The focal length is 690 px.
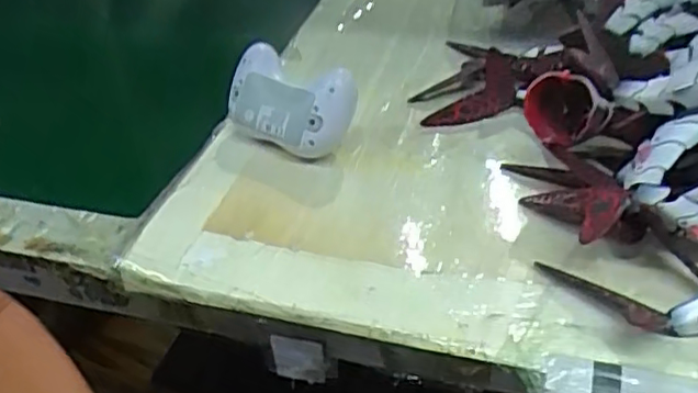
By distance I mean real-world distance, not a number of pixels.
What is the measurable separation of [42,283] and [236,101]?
20.3cm

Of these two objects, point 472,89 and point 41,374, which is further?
point 472,89

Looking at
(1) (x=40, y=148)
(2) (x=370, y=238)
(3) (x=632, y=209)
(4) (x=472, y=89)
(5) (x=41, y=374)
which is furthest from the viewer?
(1) (x=40, y=148)

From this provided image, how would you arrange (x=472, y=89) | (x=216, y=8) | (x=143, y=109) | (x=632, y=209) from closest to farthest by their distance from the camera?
1. (x=632, y=209)
2. (x=472, y=89)
3. (x=216, y=8)
4. (x=143, y=109)

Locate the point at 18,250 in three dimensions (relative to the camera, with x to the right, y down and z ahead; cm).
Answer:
(-23.9, 3.9, 49.8)

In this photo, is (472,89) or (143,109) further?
(143,109)

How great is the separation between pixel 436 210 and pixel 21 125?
1.253 meters

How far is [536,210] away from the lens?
0.481m

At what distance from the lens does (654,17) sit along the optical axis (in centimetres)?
50.3

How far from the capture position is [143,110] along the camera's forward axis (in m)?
1.236

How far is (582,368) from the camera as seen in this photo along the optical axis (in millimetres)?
380

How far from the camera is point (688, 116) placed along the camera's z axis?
0.447 m

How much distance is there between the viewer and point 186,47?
3.714 feet

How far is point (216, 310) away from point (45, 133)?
114.2cm

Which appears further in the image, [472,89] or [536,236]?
[472,89]

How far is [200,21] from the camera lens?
1097 millimetres

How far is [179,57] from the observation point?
1.142 m

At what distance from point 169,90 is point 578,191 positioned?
2.895 feet

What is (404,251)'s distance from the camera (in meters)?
0.466

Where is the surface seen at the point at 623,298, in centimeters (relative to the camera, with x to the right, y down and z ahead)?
(16.2, 6.0, 40.7)

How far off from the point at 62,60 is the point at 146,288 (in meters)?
1.248

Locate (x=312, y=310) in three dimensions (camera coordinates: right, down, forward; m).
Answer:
(-0.023, 0.070, 0.424)

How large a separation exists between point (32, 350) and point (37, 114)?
1231 mm
